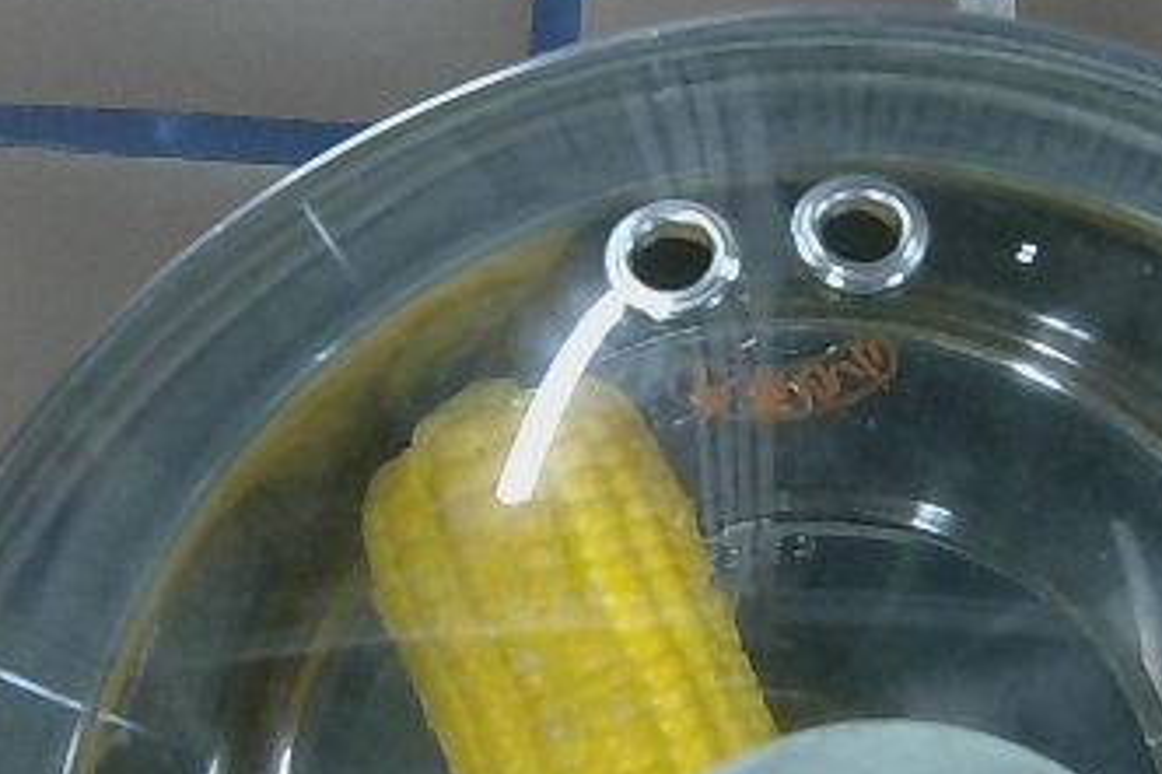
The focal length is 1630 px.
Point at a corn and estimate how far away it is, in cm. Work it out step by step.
Position in the image: (565, 632)
Endpoints: (428, 717), (717, 592)
Span in the image = √((717 − 428)² + (717 − 592)²) = 315 px
Real span ≈ 4.6 cm
Depth = focal length × real span / span in the image = 1630 × 4.6 / 315 = 23.8 cm
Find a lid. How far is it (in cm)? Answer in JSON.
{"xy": [1006, 471], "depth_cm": 25.8}
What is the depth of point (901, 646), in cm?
27.3
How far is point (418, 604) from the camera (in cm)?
23.3
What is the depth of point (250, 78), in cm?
34.0
